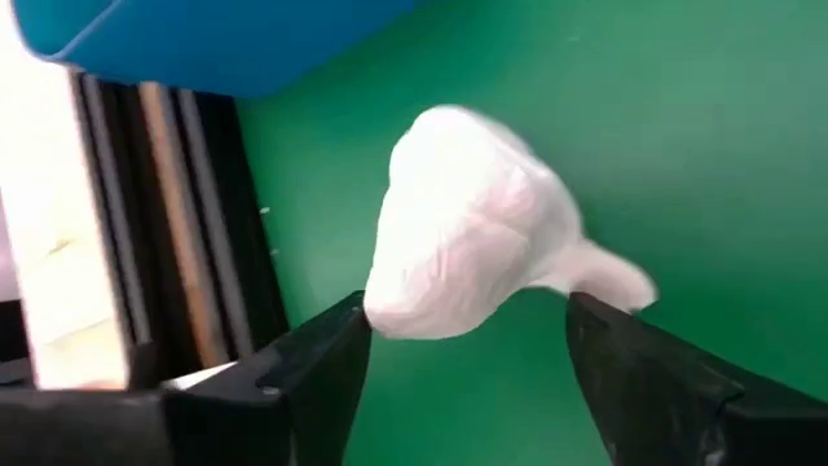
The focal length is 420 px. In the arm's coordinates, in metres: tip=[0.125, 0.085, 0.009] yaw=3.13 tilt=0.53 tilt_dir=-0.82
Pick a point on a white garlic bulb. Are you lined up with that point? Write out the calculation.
White garlic bulb: pixel (472, 221)
Going straight down, the gripper lands at: (456, 310)
Offset right in the picture ≈ 0.006 m
Offset up in the picture ≈ 0.022 m
Picture right, in the arm's axes = (cos(yaw), sin(yaw)) = (cos(3.13), sin(3.13)) = (-1.000, 0.012)
Picture up, in the arm's axes = (-sin(yaw), cos(yaw)) = (-0.012, -1.000)
Move = offset right × picture right + offset up × picture up = 0.006 × (-1.000, 0.012) + 0.022 × (-0.012, -1.000) = (-0.006, -0.022) m
New position = tip + move = (0.125, 0.085) + (-0.006, -0.022) = (0.119, 0.063) m
Distance to move = √((-0.006)² + (-0.022)²) = 0.023 m
Lined up (within 0.02 m)? 0.023 ≥ 0.02, so no
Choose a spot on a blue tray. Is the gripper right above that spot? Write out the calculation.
Blue tray: pixel (194, 26)
Going straight down, the gripper lands at: (456, 310)
Offset right in the picture ≈ -0.065 m
Offset up in the picture ≈ 0.076 m
Picture right, in the arm's axes = (cos(yaw), sin(yaw)) = (cos(3.13), sin(3.13)) = (-1.000, 0.012)
Picture up, in the arm's axes = (-sin(yaw), cos(yaw)) = (-0.012, -1.000)
Move = offset right × picture right + offset up × picture up = -0.065 × (-1.000, 0.012) + 0.076 × (-0.012, -1.000) = (0.064, -0.077) m
New position = tip + move = (0.125, 0.085) + (0.064, -0.077) = (0.189, 0.008) m
Distance to move = √(0.064² + (-0.077)²) = 0.100 m
Lined up (within 0.02 m)? 0.100 ≥ 0.02, so no
